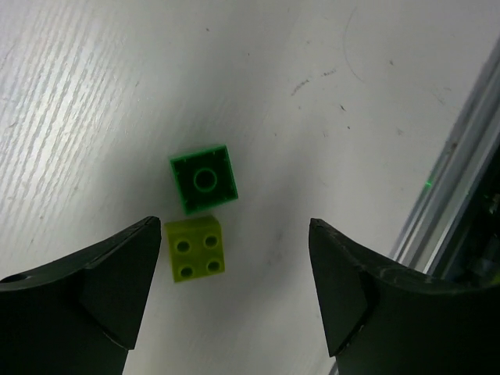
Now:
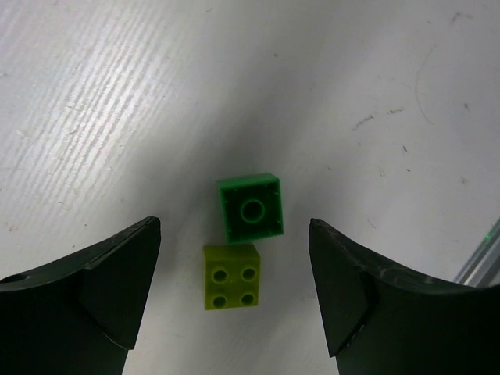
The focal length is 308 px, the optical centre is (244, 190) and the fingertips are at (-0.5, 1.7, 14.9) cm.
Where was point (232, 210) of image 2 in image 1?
[185, 181]
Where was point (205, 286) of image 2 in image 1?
[171, 259]
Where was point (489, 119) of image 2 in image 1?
[413, 73]
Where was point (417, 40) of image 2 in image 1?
[338, 4]
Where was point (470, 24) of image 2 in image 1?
out of view
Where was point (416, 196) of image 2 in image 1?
[359, 151]
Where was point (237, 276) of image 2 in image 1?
[200, 245]
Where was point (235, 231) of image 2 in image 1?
[191, 202]
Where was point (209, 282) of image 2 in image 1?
[174, 254]
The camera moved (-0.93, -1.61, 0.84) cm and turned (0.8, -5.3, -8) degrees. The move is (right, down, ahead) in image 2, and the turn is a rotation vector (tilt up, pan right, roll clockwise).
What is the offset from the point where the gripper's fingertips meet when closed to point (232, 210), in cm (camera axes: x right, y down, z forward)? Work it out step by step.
Match in image 1: (185, 181)
Lens distortion: small
Without the rotation = (185, 181) rotated by (-0.8, 5.3, 8) degrees = (216, 179)
Parallax in y = 179 - 210 = -31 px
Pixels from centre = 179 - 190 = -11 px
Depth = (focal length × move down - pixels from centre × move ahead) / parallax = (308 × (-1.61) - (-11) × 0.84) / (-31) = (-495.88 - (-9.24)) / (-31) = -486.64 / (-31) = 15.7 cm
Right of the camera = (x - centre x) × depth / focal length = (232 - 244) × 15.7 / 308 = -0.6 cm
Down from the camera = (y - centre y) × depth / focal length = (210 - 190) × 15.7 / 308 = 1.0 cm
From the fingertips = (right, down, depth) - fingertips = (-0.6, 1.0, 15.7) - (-0.5, 1.7, 14.9) = (-0.1, -0.7, 0.8) cm
If I closed now, would that point be between the fingertips? maybe
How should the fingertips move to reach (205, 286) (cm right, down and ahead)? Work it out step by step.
Match in image 1: (171, 259)
Lens distortion: small
Without the rotation = (171, 259) rotated by (-0.8, 5.3, 8) degrees = (191, 253)
Parallax in y = 253 - 286 = -33 px
Pixels from centre = 253 - 190 = 63 px
Depth = (focal length × move down - pixels from centre × move ahead) / parallax = (308 × (-1.61) - 63 × 0.84) / (-33) = (-495.88 - 52.92) / (-33) = -548.8 / (-33) = 16.6 cm
Right of the camera = (x - centre x) × depth / focal length = (205 - 244) × 16.6 / 308 = -2.1 cm
Down from the camera = (y - centre y) × depth / focal length = (286 - 190) × 16.6 / 308 = 5.2 cm
From the fingertips = (right, down, depth) - fingertips = (-2.1, 5.2, 16.6) - (-0.5, 1.7, 14.9) = (-1.6, 3.5, 1.7) cm
If I closed now, would that point be between the fingertips? no
